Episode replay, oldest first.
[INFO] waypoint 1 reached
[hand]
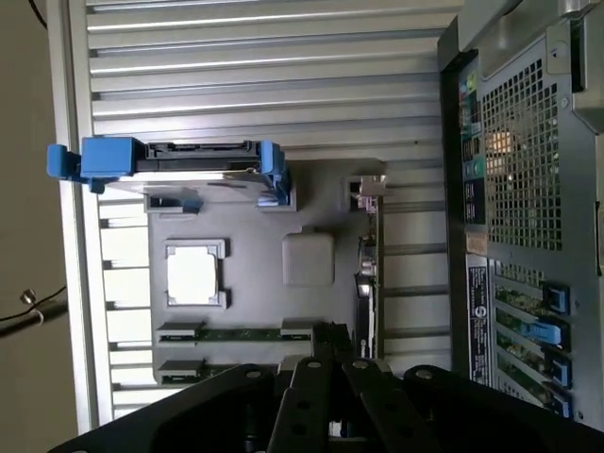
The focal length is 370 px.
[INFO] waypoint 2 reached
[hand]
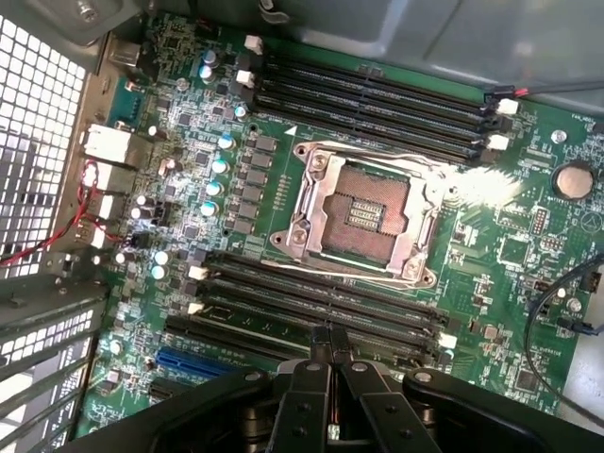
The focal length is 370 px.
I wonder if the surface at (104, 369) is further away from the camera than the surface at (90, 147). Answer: Yep
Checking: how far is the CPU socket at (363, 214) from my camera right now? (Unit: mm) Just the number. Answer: 222
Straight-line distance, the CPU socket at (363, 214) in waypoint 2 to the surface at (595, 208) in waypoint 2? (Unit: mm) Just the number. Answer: 135
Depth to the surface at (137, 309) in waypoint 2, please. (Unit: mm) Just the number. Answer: 232
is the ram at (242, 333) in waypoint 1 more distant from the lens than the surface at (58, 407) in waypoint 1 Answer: Nope
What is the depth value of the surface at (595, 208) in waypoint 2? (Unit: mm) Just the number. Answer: 215
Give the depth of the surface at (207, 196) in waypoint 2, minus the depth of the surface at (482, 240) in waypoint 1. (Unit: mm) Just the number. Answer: -67
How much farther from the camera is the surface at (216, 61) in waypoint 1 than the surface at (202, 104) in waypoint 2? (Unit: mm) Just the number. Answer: 117
